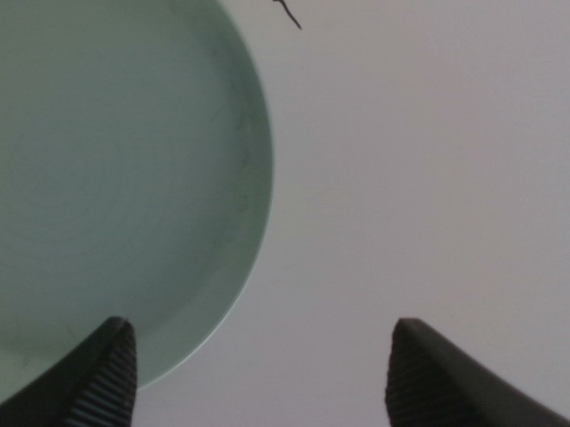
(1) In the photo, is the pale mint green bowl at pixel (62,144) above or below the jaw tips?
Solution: Above
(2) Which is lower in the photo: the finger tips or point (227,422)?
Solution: Point (227,422)
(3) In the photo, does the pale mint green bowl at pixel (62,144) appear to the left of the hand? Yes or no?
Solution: Yes
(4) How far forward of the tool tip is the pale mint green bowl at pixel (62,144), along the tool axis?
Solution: 0.121 metres
